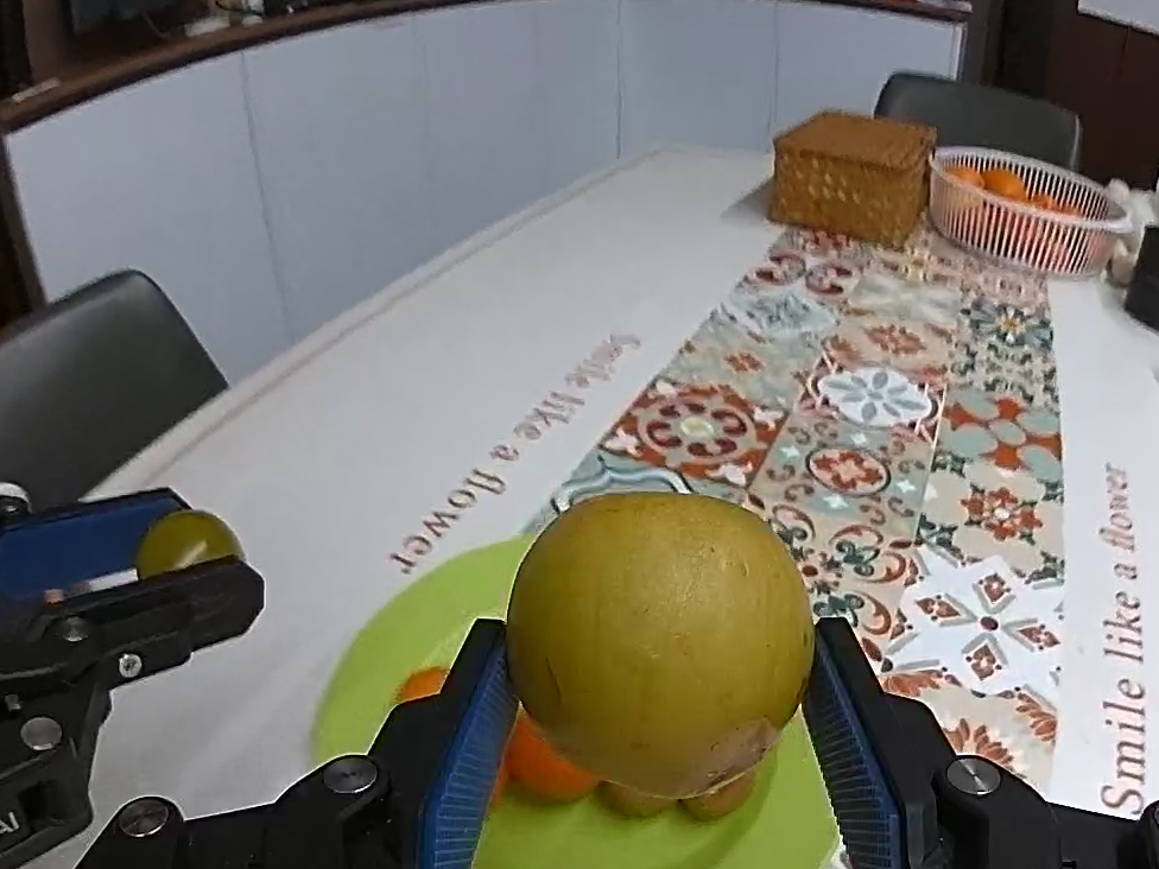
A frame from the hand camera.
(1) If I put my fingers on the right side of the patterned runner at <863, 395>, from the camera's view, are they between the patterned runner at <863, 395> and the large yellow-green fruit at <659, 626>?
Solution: no
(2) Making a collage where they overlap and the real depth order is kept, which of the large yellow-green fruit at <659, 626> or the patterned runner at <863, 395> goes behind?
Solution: the patterned runner
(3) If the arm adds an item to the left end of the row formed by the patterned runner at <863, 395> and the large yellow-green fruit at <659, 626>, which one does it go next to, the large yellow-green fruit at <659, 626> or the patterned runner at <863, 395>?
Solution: the large yellow-green fruit
